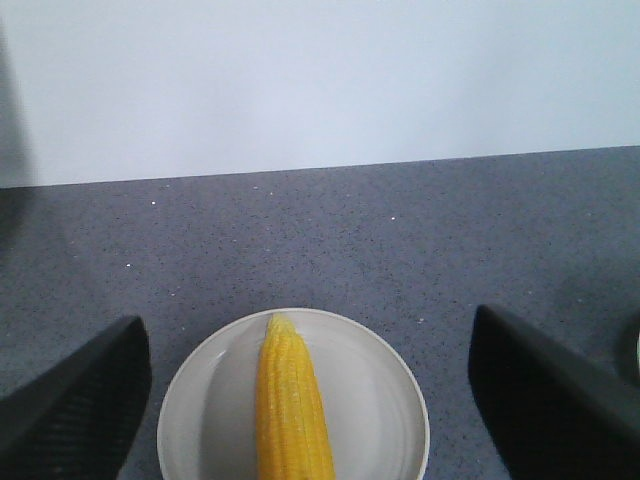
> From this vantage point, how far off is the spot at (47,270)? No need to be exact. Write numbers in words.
Five hundred nine millimetres.
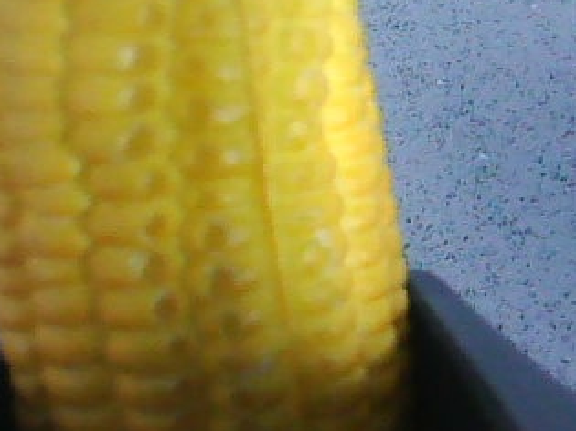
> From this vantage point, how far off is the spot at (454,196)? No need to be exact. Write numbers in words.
Four hundred six millimetres.
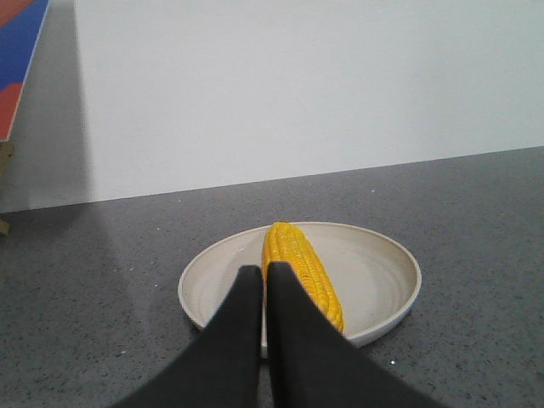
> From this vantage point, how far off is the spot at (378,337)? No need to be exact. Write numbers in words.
Two hundred seventy-nine millimetres.
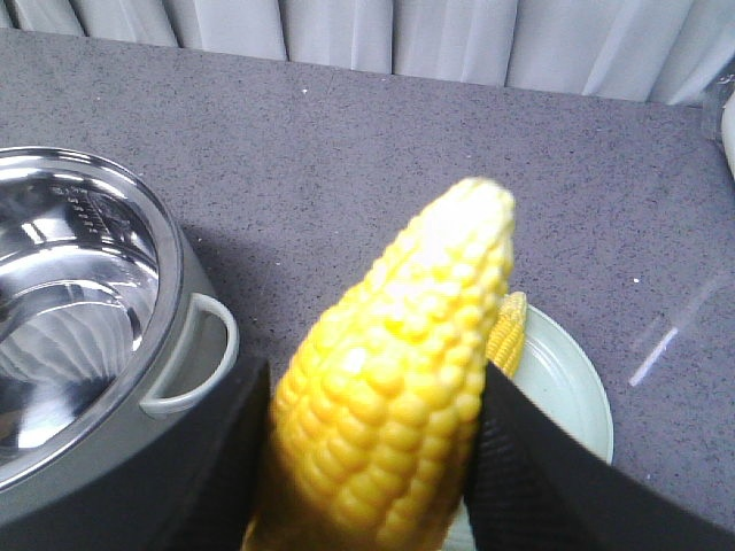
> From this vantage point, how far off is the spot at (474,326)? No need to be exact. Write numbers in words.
One hundred two millimetres.
